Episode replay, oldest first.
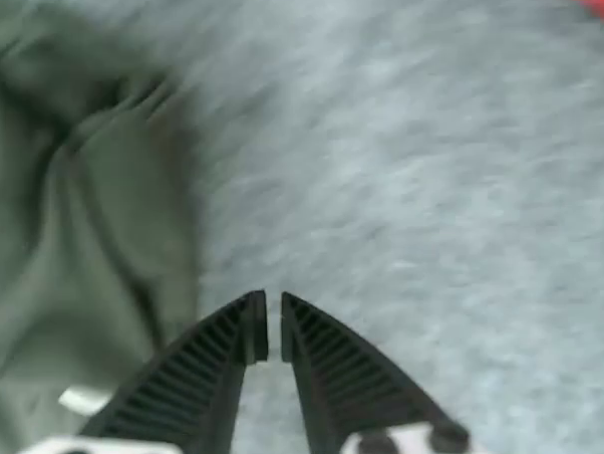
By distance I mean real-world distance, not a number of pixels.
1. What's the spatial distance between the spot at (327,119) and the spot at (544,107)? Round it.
7 cm
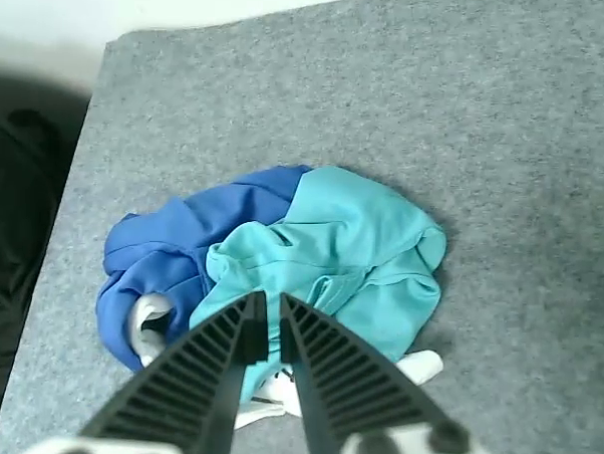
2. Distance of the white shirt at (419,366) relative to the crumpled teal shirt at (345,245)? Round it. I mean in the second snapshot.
9 cm
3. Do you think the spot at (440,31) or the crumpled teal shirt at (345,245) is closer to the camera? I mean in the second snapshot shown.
the crumpled teal shirt at (345,245)
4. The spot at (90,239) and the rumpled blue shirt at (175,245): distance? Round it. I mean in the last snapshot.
19 cm
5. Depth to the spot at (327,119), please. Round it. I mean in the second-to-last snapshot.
16 cm
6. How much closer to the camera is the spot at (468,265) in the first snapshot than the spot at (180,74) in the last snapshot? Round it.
34 cm
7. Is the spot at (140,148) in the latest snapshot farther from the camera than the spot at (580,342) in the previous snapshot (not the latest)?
yes
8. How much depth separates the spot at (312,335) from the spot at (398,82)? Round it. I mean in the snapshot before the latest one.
4 cm
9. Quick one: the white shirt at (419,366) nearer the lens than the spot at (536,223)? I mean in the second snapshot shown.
yes
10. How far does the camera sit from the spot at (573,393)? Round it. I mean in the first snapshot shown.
17 cm
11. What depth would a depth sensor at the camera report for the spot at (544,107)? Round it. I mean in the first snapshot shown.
15 cm
